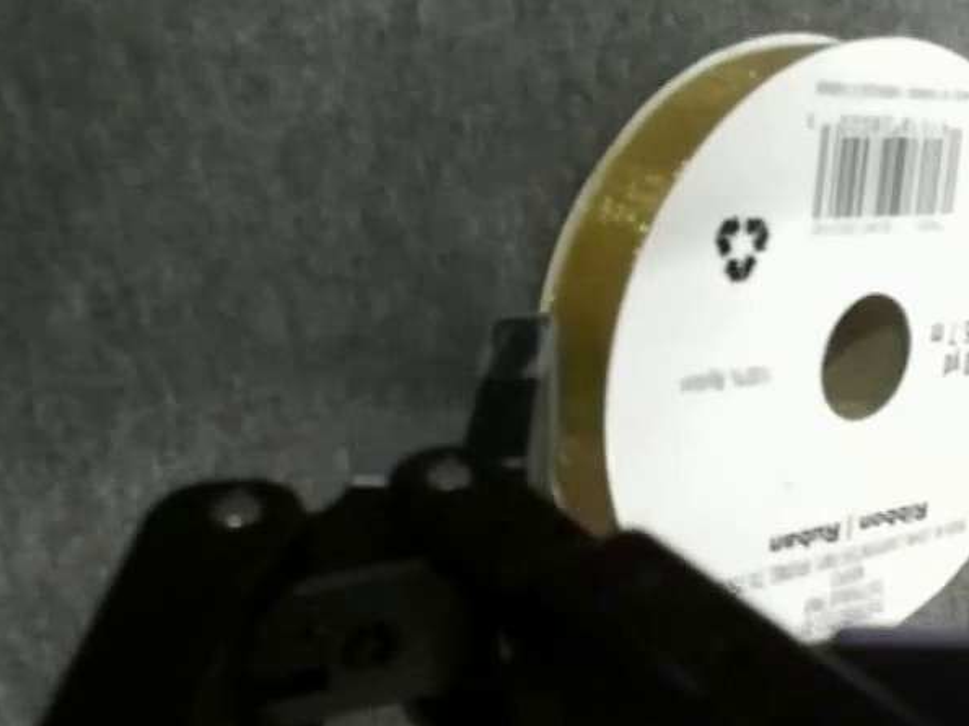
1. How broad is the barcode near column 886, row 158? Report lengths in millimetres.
16 millimetres
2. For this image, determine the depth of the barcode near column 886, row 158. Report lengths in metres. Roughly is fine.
0.18 metres
